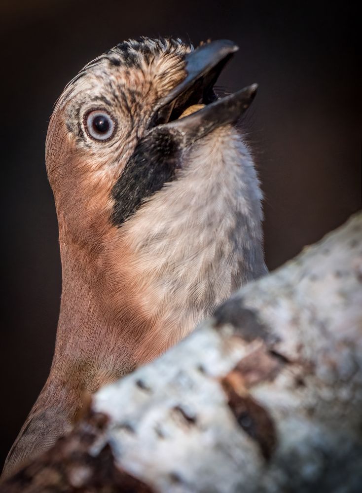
Estimate the distance between the camera and pixel column 71, row 171. In cm, please. Roughly is fine. Answer: Approx. 24 cm.
What depth does the camera see the bird at (cm)? Roughly is fine. Answer: Approx. 23 cm.
Let me know the depth of pixel column 345, row 262. In cm, please. Roughly is fine. Answer: Approx. 13 cm.
Along the viewing direction, how far away is pixel column 143, row 318 (cm)? Roughly is fine. Answer: Approx. 23 cm.
how far between pixel column 345, row 262 and the bird @ column 142, row 214
In cm, please. Roughly is fine. Answer: Approx. 10 cm.
depth from camera for pixel column 123, row 237
In cm, please. Roughly is fine. Answer: Approx. 23 cm.
Estimate, in the real 3D scene, the distance from pixel column 71, row 171 to pixel column 123, row 237. In cm, please. Roughly is fine. Answer: Approx. 3 cm.
